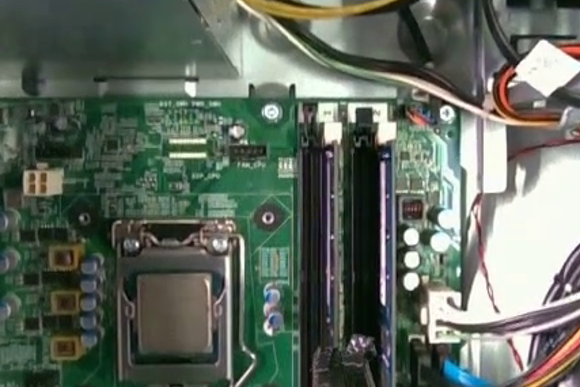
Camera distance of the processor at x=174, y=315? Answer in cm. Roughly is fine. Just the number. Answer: 22
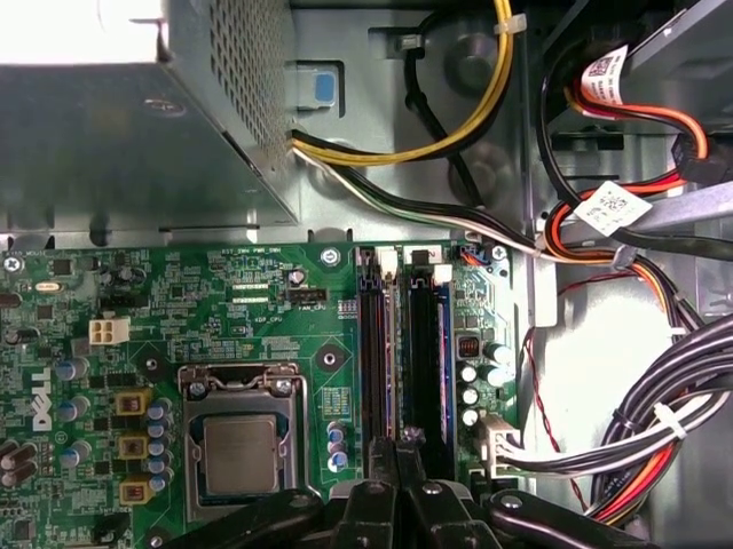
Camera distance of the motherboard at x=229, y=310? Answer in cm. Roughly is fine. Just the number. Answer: 19
